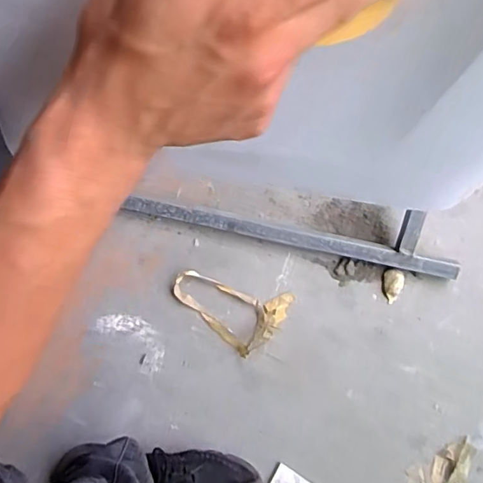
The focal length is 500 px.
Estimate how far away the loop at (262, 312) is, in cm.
78.8
